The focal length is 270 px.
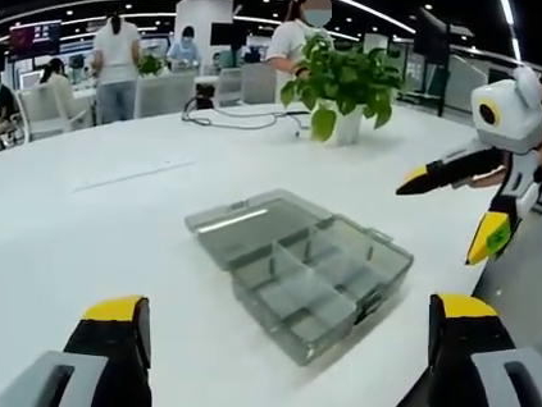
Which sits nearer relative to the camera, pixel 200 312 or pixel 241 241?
pixel 200 312

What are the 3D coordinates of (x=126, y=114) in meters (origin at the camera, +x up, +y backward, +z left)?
(0.767, -2.087, 1.315)

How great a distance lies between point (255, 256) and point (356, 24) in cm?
581.9

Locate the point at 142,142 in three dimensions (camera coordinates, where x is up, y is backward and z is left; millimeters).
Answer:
(171, -715, 377)

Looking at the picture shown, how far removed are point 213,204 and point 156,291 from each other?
0.20 meters

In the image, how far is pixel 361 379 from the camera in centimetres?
18.8

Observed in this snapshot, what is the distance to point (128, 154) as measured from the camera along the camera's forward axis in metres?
0.63

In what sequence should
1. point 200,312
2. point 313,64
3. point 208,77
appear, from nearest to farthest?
point 200,312 → point 313,64 → point 208,77

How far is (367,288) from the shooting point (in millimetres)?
283

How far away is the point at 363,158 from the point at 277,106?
2.426 feet

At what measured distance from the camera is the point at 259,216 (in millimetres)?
365

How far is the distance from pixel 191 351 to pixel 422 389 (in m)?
0.21

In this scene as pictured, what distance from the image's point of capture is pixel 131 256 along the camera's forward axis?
31.2 centimetres

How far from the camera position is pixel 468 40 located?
364.9 cm

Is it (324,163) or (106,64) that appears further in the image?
(106,64)

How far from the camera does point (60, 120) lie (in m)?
1.42

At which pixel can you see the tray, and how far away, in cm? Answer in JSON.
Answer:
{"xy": [313, 278], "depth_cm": 23.7}

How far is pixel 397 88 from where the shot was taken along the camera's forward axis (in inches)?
25.72
